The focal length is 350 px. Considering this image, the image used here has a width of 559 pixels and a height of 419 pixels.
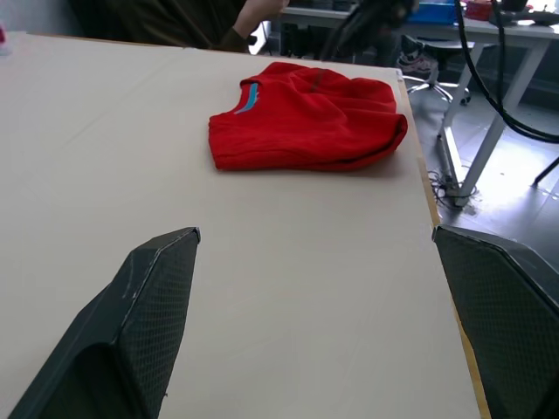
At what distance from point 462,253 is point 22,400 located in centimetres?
9.4

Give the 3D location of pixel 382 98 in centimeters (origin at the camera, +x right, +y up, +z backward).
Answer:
(14.0, 15.1, -46.7)

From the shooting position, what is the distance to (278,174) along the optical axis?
0.353 m

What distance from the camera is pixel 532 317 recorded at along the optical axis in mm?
62

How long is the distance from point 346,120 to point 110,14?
776 millimetres

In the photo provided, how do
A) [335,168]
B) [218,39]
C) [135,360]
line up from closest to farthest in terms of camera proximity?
[135,360] < [335,168] < [218,39]

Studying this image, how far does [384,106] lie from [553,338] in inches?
16.46

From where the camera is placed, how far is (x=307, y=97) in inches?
17.59

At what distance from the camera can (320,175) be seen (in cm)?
35.5

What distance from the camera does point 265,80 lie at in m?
0.482

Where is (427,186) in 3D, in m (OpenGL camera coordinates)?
(0.152, 0.023, -0.351)

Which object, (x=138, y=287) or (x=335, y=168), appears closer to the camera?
(x=138, y=287)

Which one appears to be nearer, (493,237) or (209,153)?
(493,237)

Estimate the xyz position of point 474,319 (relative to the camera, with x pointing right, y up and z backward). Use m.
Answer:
(0.046, -0.026, -0.080)

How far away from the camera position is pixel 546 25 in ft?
2.992

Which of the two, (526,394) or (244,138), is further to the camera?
(244,138)

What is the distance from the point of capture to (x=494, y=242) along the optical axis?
0.250ft

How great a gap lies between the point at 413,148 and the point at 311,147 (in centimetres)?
14.5

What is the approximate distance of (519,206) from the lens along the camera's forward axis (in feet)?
3.925

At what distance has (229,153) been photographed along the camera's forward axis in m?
0.351

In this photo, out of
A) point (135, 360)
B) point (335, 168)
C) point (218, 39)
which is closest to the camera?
point (135, 360)

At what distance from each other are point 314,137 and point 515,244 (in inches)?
12.43
